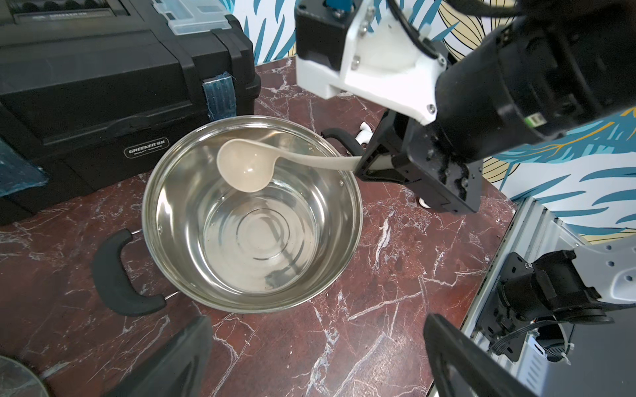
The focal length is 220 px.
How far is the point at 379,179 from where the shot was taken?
0.215 meters

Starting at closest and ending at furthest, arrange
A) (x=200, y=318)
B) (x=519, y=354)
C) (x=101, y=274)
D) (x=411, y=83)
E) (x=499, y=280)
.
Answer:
(x=200, y=318), (x=411, y=83), (x=101, y=274), (x=519, y=354), (x=499, y=280)

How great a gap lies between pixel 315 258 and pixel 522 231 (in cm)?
50.9

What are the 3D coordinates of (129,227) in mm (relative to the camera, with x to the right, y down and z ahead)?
(-283, 42, 335)

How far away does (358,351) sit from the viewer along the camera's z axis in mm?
323

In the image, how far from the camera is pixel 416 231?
1.482ft

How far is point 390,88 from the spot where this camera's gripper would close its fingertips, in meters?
0.121

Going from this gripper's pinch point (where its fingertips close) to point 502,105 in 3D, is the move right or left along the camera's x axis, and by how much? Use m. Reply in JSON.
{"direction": "right", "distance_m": 0.087}

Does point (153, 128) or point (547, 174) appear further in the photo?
point (547, 174)

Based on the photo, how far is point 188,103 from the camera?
1.081 ft

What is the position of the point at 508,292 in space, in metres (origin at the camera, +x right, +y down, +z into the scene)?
(0.340, 0.159, 0.396)

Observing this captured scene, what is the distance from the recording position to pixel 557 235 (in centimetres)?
54.3

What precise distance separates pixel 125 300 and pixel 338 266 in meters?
0.202

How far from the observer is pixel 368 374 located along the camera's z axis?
0.312m

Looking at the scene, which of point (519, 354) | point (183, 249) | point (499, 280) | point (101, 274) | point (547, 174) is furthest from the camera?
point (547, 174)

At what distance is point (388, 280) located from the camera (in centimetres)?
38.7

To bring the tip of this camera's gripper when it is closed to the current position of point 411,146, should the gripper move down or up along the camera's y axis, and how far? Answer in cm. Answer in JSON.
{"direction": "up", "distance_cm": 7.7}

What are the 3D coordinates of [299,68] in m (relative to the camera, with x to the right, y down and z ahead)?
(-0.011, -0.076, 0.141)

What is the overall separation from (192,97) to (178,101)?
0.020 metres

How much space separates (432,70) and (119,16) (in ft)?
1.276

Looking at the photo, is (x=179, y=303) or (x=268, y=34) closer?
(x=179, y=303)

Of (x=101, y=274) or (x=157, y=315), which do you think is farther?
(x=157, y=315)

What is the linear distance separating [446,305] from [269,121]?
0.417 m

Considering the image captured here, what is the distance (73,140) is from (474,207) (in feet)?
1.375

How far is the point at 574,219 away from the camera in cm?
55.2

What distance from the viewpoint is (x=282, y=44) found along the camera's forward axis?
0.648 metres

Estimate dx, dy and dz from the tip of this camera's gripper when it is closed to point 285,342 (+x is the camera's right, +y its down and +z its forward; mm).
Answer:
(-45, 139, 213)
